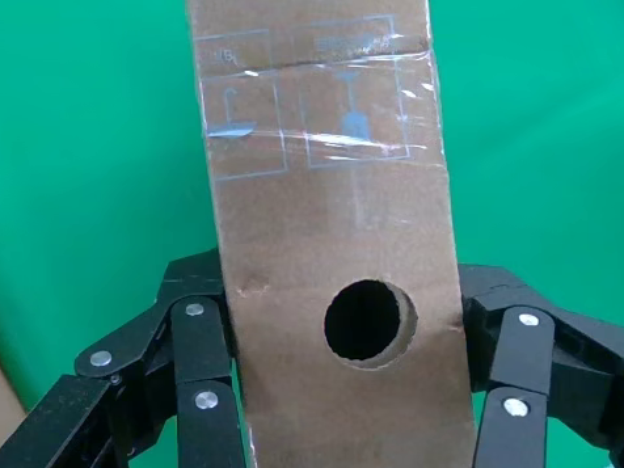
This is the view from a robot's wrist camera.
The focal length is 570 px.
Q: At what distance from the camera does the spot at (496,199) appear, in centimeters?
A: 44.4 centimeters.
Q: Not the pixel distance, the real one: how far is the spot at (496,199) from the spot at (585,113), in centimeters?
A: 10.0 centimeters.
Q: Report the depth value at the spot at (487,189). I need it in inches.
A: 17.4 inches.
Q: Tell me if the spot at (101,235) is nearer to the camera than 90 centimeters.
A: Yes.
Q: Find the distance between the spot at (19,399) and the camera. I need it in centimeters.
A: 39.2 centimeters.
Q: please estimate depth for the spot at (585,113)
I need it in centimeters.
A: 45.4 centimeters.
